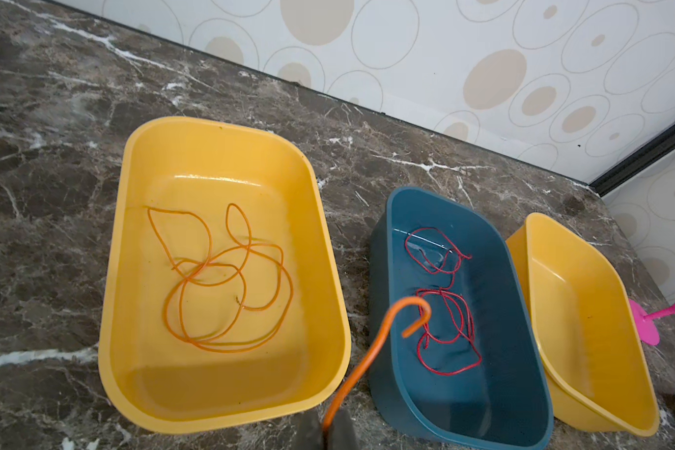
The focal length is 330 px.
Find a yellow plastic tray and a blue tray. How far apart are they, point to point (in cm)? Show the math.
Yellow plastic tray: pixel (195, 164), depth ≈ 33.3 cm
Blue tray: pixel (486, 408), depth ≈ 33.3 cm
Gap in the image plane ≈ 37.3 cm
Depth gap = 33.3 - 33.3 = 0.0 cm
Distance = √(gap in the image plane² + depth gap²) = √(37.3² + 0.0²) = 37.3 cm
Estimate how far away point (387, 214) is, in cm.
33.6
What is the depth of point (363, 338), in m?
0.331
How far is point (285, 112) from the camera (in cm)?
46.6
